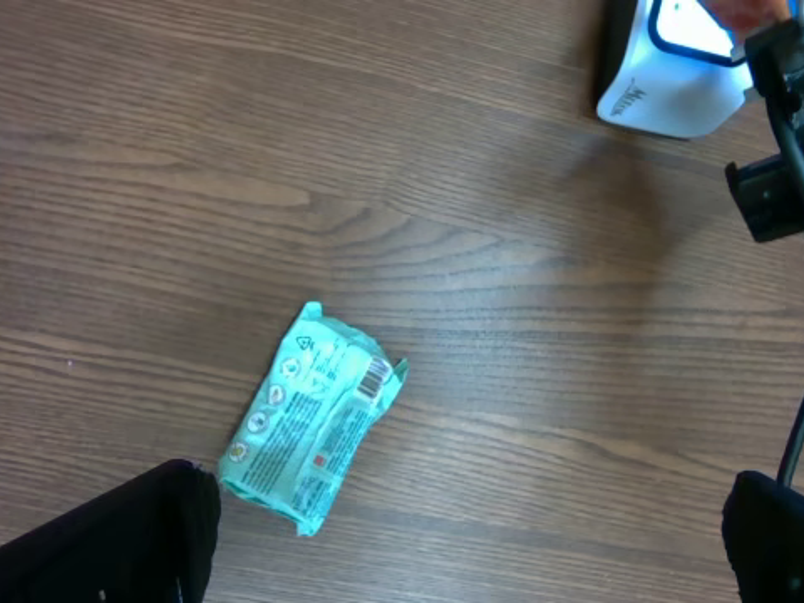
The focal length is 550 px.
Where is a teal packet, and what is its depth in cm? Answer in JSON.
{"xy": [327, 392], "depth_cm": 33.3}
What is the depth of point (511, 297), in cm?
37.5
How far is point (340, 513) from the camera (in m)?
0.35
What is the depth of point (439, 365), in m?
0.36
